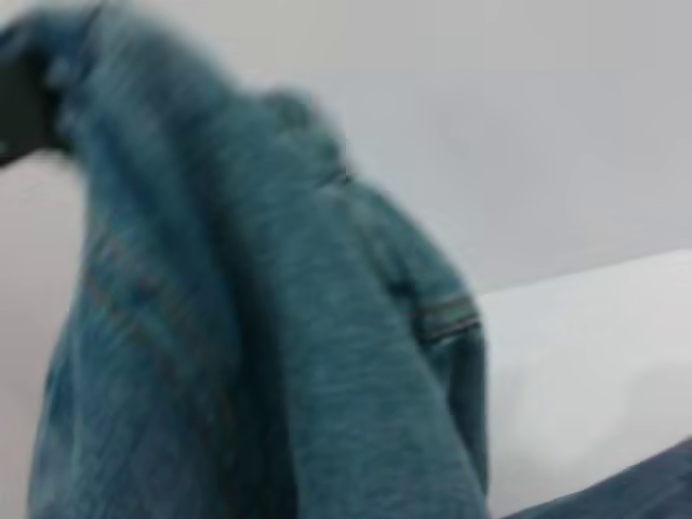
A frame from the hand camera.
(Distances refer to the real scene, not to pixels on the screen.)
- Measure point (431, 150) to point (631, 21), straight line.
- 152 millimeters
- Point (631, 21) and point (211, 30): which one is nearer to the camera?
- point (631, 21)
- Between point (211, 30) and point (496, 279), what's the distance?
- 279 millimeters
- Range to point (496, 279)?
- 506 millimeters
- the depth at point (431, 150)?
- 457 millimeters
